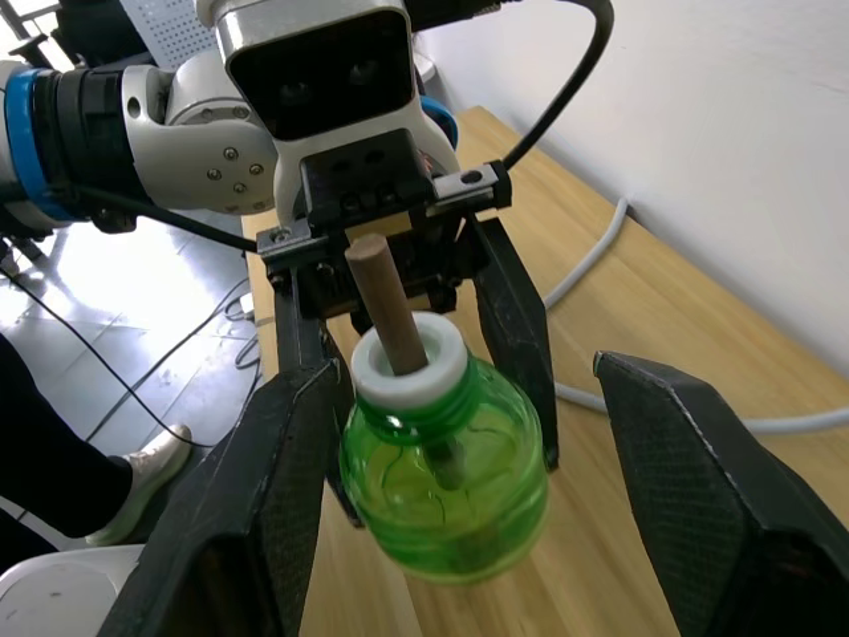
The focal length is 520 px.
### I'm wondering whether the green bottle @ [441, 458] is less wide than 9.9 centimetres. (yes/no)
yes

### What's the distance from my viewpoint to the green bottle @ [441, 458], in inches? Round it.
approximately 4 inches

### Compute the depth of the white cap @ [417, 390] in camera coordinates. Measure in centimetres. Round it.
approximately 9 centimetres

